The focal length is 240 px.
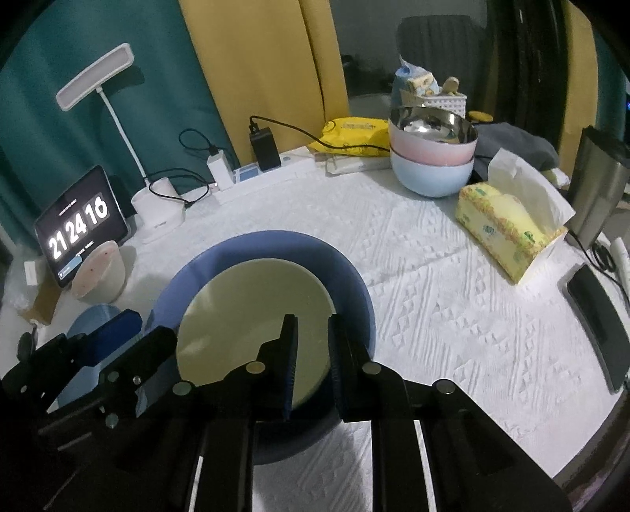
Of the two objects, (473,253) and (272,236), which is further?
(473,253)

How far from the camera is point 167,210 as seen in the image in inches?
15.53

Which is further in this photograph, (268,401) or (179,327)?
(179,327)

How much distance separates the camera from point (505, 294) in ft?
0.607

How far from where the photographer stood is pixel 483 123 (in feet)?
1.021

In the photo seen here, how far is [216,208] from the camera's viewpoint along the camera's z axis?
1.296ft

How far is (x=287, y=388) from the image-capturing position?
71 mm

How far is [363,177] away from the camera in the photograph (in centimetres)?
36.3

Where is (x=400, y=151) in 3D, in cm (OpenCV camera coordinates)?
(10.7, -12.7, 25.8)

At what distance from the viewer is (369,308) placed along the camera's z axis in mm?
128

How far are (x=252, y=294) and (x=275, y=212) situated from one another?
0.193 metres

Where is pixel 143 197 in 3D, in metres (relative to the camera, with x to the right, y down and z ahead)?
(-0.308, -0.109, 0.358)

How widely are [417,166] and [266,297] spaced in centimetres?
22.0

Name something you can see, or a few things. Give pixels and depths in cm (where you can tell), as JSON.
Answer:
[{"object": "clock", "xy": [79, 232]}, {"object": "white tablecloth", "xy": [452, 295], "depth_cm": 20.3}, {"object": "lamp", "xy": [94, 75]}, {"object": "larger dark-blue bowl", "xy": [347, 284], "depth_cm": 15.1}, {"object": "round cream bowl", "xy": [252, 315], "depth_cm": 17.6}]

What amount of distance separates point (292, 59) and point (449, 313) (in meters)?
0.412

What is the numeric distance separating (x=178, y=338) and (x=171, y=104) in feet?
1.345

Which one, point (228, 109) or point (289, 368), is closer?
point (289, 368)

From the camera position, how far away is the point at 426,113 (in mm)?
263
